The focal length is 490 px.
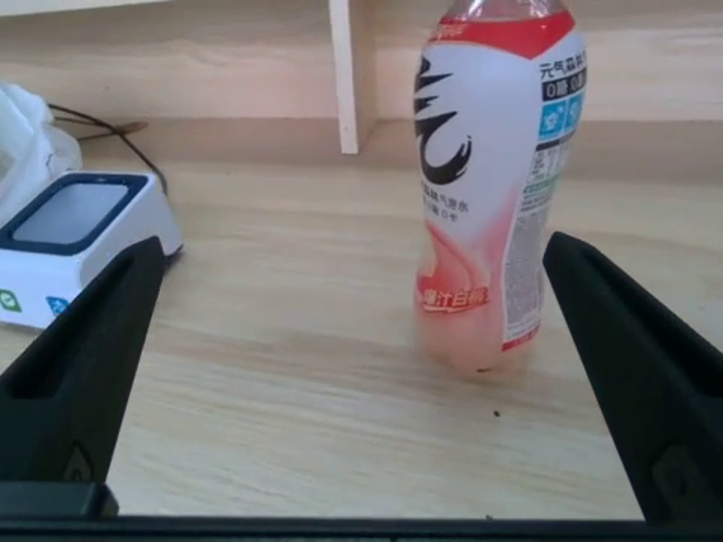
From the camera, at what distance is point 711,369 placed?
0.280 ft

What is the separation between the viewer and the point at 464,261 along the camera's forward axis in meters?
0.227

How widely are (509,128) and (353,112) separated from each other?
0.335 m

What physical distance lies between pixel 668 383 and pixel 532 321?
179 millimetres

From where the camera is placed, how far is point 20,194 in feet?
1.371

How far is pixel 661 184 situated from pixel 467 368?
25.3 centimetres

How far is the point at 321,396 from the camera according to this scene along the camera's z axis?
27.1 cm

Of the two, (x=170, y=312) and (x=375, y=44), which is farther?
(x=375, y=44)

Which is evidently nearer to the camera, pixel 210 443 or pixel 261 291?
pixel 210 443

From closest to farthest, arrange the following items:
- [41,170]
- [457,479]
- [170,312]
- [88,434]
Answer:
1. [88,434]
2. [457,479]
3. [170,312]
4. [41,170]

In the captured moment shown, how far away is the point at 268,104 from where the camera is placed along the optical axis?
0.615 metres

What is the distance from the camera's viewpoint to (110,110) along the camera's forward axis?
691 mm

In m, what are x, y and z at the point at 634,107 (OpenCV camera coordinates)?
(0.263, -0.158, 0.499)

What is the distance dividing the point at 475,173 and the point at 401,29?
37.7cm

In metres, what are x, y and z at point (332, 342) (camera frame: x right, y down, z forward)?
(-0.018, 0.044, 0.302)

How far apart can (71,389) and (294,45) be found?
1.835 feet

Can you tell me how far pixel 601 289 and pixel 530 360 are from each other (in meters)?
0.190

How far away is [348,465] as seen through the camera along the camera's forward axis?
239mm

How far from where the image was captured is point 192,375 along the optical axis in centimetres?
28.9

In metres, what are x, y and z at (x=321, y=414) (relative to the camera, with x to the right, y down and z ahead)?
(-0.022, 0.077, 0.263)

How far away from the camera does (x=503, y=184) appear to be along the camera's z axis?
19.3 cm

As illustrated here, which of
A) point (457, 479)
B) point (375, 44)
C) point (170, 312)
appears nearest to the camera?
point (457, 479)
